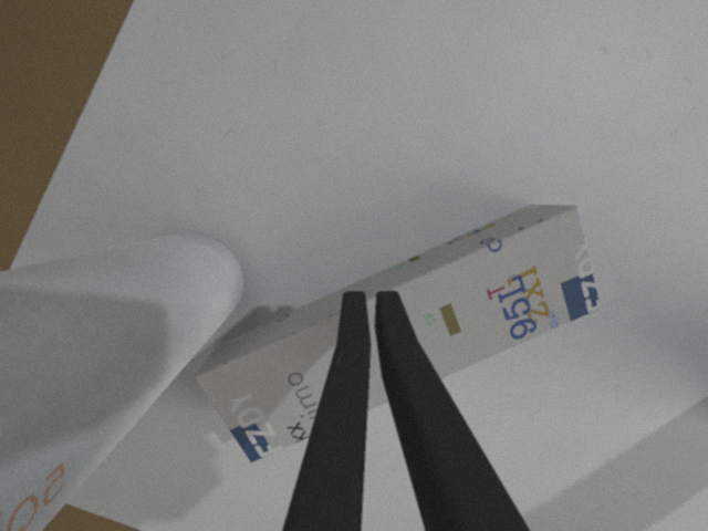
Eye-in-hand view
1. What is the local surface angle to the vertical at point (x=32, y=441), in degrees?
0 deg
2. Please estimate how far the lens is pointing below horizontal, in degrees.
77 deg
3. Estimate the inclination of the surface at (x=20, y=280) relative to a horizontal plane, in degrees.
90 deg
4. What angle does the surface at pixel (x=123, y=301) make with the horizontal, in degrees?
90 deg
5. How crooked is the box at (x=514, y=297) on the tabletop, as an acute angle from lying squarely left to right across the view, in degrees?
24 deg
